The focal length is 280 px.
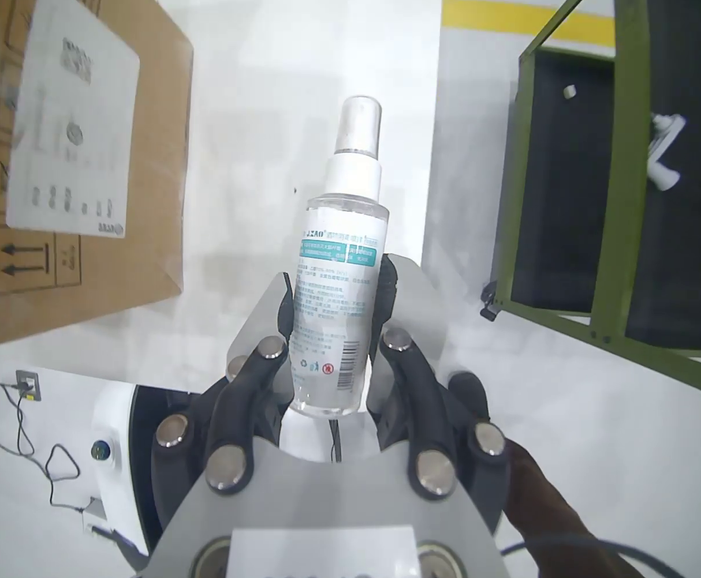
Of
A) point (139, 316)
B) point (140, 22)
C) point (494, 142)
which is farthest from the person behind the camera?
point (494, 142)

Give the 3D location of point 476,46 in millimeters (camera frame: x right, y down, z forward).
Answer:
(375, -719, 764)

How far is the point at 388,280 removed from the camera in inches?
4.49

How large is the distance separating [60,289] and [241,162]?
165 millimetres

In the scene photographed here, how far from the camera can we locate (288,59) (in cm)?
22.6

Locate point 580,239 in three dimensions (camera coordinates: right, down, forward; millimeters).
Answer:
(593, -127, 703)

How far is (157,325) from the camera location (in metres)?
0.27

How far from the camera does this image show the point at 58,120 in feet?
0.42

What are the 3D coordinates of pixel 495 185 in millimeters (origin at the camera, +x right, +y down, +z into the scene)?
(431, -309, 817)

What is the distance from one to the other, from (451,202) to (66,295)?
866 mm

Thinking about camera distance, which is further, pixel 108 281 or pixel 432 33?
pixel 432 33

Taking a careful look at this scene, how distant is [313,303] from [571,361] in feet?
3.50

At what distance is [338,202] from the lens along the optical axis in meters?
0.11

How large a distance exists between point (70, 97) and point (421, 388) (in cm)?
22.7

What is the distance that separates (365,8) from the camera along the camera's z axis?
218 millimetres

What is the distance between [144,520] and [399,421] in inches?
34.75

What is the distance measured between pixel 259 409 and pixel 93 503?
1.55m

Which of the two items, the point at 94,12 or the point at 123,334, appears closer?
the point at 94,12

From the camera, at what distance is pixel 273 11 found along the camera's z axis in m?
0.22

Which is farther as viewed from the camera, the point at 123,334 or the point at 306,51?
the point at 123,334

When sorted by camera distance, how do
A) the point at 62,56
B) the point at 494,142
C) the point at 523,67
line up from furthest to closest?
the point at 494,142, the point at 523,67, the point at 62,56

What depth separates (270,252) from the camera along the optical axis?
0.25 meters

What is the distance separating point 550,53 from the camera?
2.057ft
